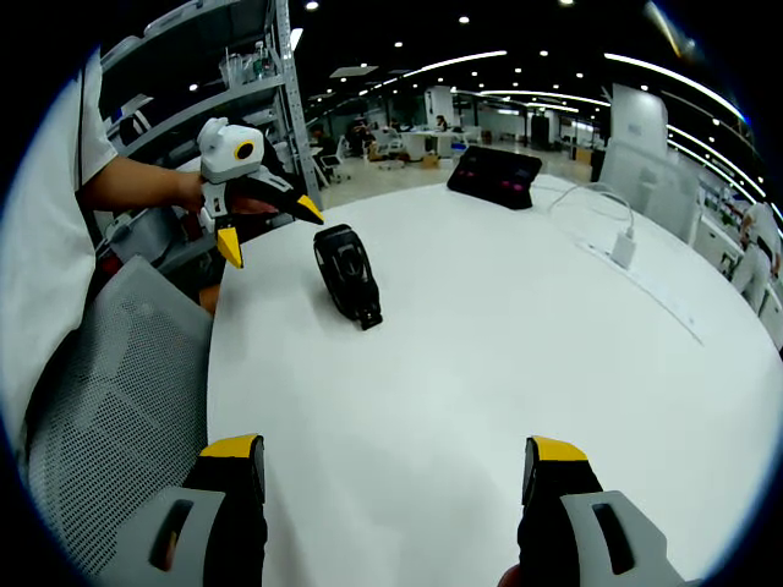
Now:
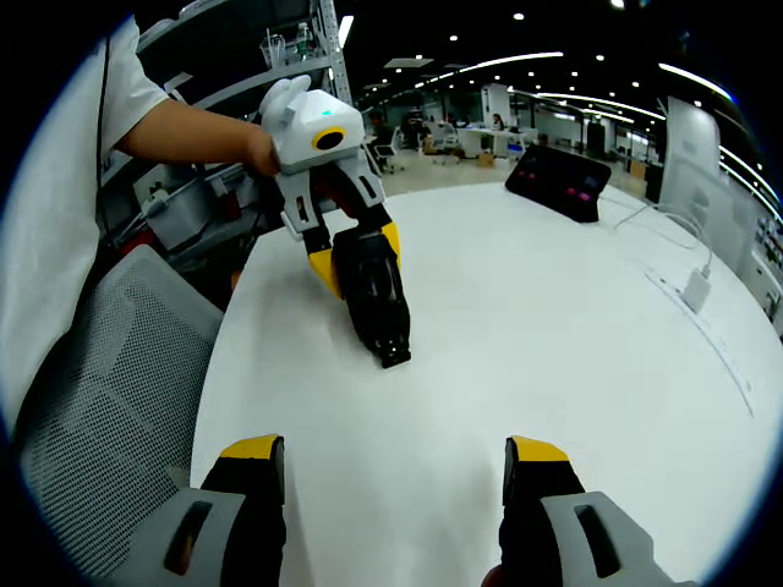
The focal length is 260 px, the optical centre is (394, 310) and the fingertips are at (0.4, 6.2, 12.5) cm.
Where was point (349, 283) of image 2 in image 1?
[331, 268]
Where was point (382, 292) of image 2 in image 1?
[357, 272]
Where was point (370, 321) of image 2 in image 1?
[349, 294]
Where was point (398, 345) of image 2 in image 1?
[372, 311]
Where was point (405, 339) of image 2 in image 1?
[377, 306]
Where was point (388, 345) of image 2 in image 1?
[364, 313]
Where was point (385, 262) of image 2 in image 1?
[358, 249]
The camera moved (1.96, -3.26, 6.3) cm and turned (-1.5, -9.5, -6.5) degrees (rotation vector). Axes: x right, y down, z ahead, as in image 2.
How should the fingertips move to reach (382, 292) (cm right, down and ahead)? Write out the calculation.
In image 1: (357, 272)
Lens distortion: small
Without the rotation = (357, 272) rotated by (1.5, 9.5, 6.5) degrees = (405, 264)
Disparity in y = 264 − 292 = -28 px
Pixels from centre = 264 − 310 = -46 px
Depth = (focal length × move down − pixels from centre × move ahead) ÷ disparity = (260 × (-3.26) − (-46) × 6.3) ÷ (-28) = (-847.6 − (-289.8)) ÷ (-28) = -557.8 ÷ (-28) = 19.9 cm
Right of the camera = (x − centre x) × depth ÷ focal length = (382 − 394) × 19.9 ÷ 260 = -0.9 cm
Down from the camera = (y − centre y) × depth ÷ focal length = (292 − 310) × 19.9 ÷ 260 = -1.4 cm
Offset = (right, down, depth) − fingertips = (-0.9, -1.4, 19.9) − (0.4, 6.2, 12.5) = (-1.3, -7.6, 7.4) cm
Would closing now pinch that exact spot? no
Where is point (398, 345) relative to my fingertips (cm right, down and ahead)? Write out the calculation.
In image 1: (372, 311)
Lens distortion: small
Without the rotation = (372, 311) rotated by (1.5, 9.5, 6.5) degrees = (416, 304)
Disparity in y = 304 − 345 = -41 px
Pixels from centre = 304 − 310 = -6 px
Depth = (focal length × move down − pixels from centre × move ahead) ÷ disparity = (260 × (-3.26) − (-6) × 6.3) ÷ (-41) = (-847.6 − (-37.8)) ÷ (-41) = -809.8 ÷ (-41) = 19.8 cm
Right of the camera = (x − centre x) × depth ÷ focal length = (398 − 394) × 19.8 ÷ 260 = 0.3 cm
Down from the camera = (y − centre y) × depth ÷ focal length = (345 − 310) × 19.8 ÷ 260 = 2.7 cm
Offset = (right, down, depth) − fingertips = (0.3, 2.7, 19.8) − (0.4, 6.2, 12.5) = (-0.1, -3.5, 7.3) cm
Would closing now pinch that exact spot? no
